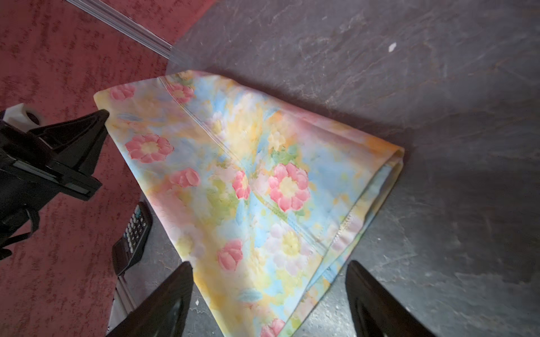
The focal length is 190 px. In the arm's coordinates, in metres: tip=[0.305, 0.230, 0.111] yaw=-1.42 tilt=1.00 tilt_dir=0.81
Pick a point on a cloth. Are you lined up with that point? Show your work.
Cloth: at (267, 184)
Spot straight below the gripper: (341, 252)
Offset right in the image ≈ -0.072 m
Offset up in the image ≈ 0.059 m
Image right, in the arm's axes = (cos(yaw), sin(yaw)) = (cos(-1.42), sin(-1.42)) = (0.150, -0.989)
Image up, in the arm's axes = (-sin(yaw), cos(yaw)) = (0.989, 0.150)
Move = offset right × image right + offset up × image up = -0.072 × (0.150, -0.989) + 0.059 × (0.989, 0.150) = (0.048, 0.080) m
Target = tip + move = (0.305, 0.230) + (0.048, 0.080) = (0.353, 0.310) m
Length of the move = √(0.048² + 0.080²) = 0.093 m
Lined up (within 0.02 m)? 0.093 ≥ 0.02, so no
